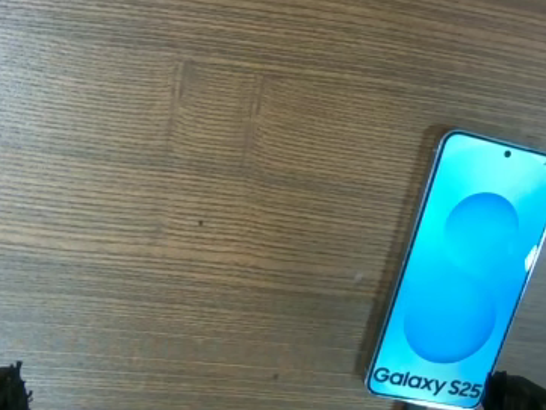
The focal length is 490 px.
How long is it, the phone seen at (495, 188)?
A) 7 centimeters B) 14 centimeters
B
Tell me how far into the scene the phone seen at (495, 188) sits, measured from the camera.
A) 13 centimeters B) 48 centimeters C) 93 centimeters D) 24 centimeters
D
